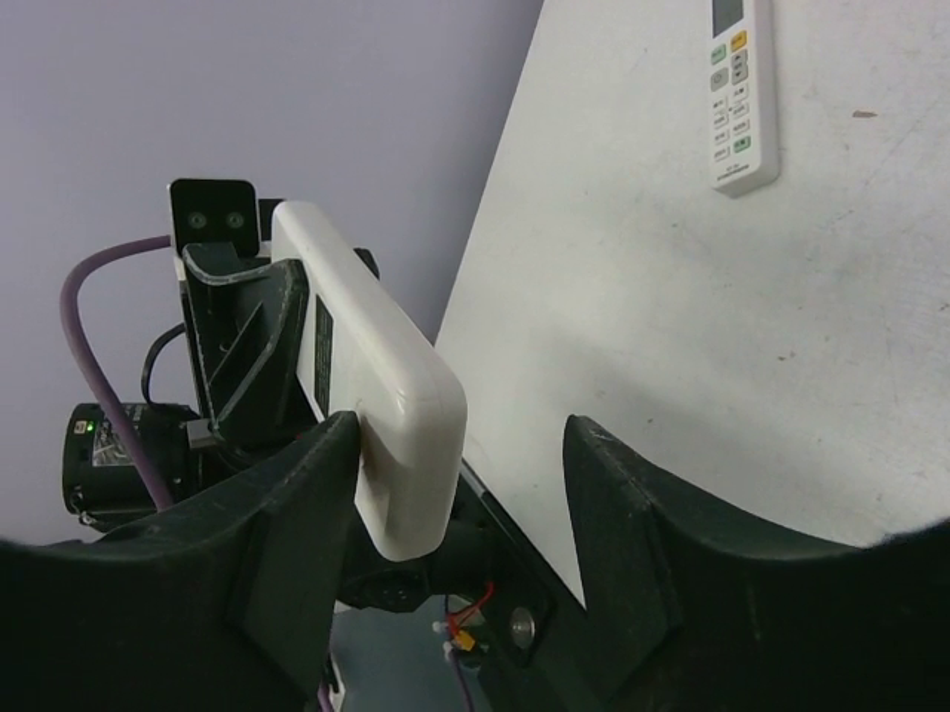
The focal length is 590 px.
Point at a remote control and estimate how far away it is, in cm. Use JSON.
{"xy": [744, 104], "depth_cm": 33.9}
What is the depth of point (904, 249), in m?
0.27
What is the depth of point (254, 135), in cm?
59.8
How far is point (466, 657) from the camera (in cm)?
51.0
